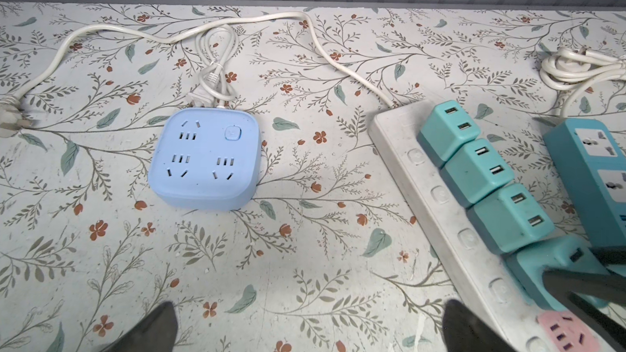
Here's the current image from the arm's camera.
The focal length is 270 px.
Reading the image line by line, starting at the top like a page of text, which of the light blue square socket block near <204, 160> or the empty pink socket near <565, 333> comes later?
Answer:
the empty pink socket
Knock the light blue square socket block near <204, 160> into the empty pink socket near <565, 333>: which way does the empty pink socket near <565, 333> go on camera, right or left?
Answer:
right
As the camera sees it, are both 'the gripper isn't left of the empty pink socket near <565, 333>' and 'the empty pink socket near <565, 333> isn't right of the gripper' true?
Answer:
no
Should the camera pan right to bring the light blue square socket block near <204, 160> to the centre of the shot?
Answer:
no
